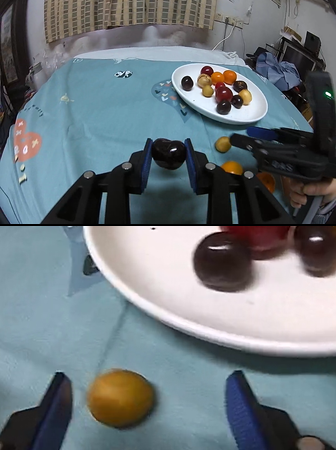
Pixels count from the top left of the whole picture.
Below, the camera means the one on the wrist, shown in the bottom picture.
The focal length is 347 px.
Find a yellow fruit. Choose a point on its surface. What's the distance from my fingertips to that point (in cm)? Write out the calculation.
Where the fingertips would meet: at (154, 387), depth ≈ 12.9 cm
Yellow fruit: at (120, 398), depth ≈ 14.3 cm
Ahead = object depth - fingertip depth = 14.3 - 12.9 = 1.4 cm
Right of the fingertips ≈ -1.4 cm
Down from the fingertips ≈ 0.9 cm
Straight-line distance = sqrt(ahead^2 + right^2 + down^2) = sqrt(1.4^2 + (-1.4)^2 + 0.9^2) = 2.2 cm
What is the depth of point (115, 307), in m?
0.196
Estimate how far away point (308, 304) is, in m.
0.163
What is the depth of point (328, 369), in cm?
13.9
